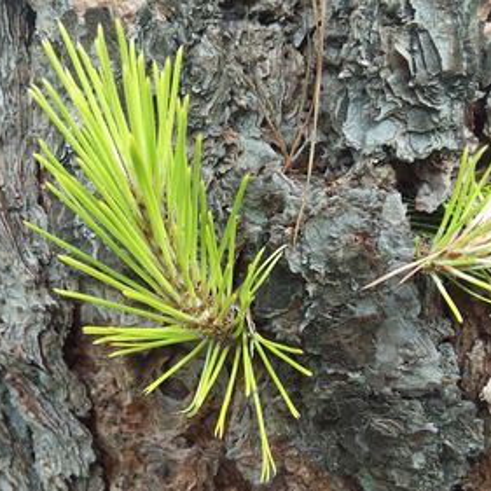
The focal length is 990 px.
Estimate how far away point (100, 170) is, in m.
0.363
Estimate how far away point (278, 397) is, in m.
0.455
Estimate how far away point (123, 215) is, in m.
0.374
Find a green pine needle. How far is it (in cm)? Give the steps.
Pixel: (154, 224)
Edges: (63, 28), (269, 476)
Size in pixels = sqrt((269 - 63)**2 + (476 - 28)**2) = 493 px
Physical size ~ 19.0 cm
Distance from the camera = focal length * physical size / size in pixels = 990 * 19.0 / 493 = 38.2 cm
